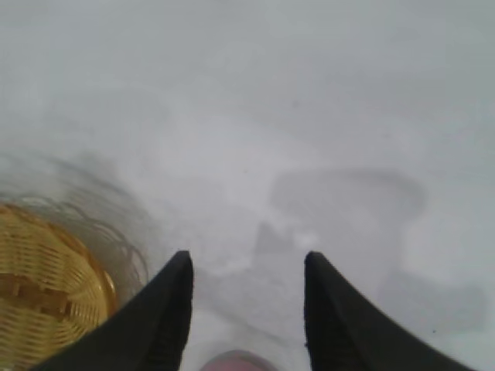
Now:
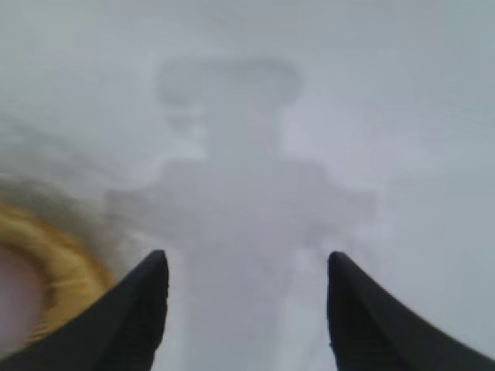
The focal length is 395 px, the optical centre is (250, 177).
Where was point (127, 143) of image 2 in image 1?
[140, 170]
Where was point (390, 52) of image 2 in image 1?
[374, 61]
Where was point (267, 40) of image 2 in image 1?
[256, 69]
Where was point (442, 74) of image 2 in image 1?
[435, 72]
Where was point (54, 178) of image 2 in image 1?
[83, 206]
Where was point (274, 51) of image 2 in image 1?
[263, 77]
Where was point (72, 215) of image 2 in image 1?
[93, 238]
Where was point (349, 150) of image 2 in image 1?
[344, 156]
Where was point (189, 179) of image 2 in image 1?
[191, 198]
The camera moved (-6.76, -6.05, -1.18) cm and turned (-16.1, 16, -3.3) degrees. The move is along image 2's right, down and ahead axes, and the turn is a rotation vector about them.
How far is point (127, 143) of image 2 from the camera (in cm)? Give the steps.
Match in image 1: (140, 170)
Lens distortion: small
With the camera's turn undone = (140, 170) rotated by (16.1, -16, 3.3) degrees = (1, 34)
Shift in x = 1 - 127 = -126 px
Pixels from centre = 1 - 250 = -249 px
Depth = (focal length · move right - pixels from centre · move ahead) / shift = (395 · (-6.76) - (-249) · (-1.18)) / (-126) = (-2670.2 - 293.82) / (-126) = -2964.02 / (-126) = 23.5 cm
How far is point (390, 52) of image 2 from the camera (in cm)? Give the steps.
Match in image 1: (374, 61)
Lens distortion: small
With the camera's turn undone = (374, 61) rotated by (16.1, -16, 3.3) degrees = (278, -59)
Shift in x = 278 - 390 = -112 px
Pixels from centre = 278 - 250 = 28 px
Depth = (focal length · move right - pixels from centre · move ahead) / shift = (395 · (-6.76) - 28 · (-1.18)) / (-112) = (-2670.2 - (-33.04)) / (-112) = -2637.16 / (-112) = 23.5 cm
